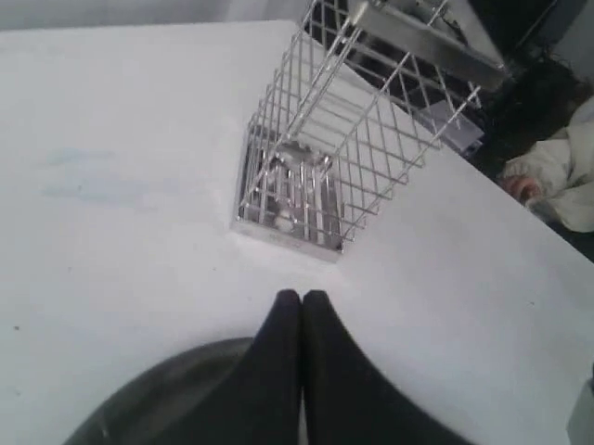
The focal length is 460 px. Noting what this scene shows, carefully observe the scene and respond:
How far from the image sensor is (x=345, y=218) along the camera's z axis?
46.5cm

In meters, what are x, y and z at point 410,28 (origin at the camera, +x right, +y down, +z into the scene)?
(0.066, -0.099, 0.261)

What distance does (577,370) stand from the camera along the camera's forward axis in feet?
1.489

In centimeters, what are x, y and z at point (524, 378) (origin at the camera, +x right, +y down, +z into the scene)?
(20.3, 15.7, 40.9)

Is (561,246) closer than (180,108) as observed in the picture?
No

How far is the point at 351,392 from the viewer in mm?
72

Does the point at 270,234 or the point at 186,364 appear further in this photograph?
the point at 270,234

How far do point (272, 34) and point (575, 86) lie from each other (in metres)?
2.616

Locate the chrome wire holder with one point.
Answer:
(316, 158)

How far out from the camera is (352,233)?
0.452 m

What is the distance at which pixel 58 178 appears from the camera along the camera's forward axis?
13.82 inches

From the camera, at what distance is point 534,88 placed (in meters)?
2.788

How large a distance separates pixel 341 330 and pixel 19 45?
1.600ft

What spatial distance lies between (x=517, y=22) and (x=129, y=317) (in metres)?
3.082

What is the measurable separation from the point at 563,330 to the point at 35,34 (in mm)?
638

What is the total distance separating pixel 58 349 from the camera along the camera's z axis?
26.1cm

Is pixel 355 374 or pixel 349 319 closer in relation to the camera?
pixel 355 374

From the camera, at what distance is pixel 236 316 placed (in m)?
0.322
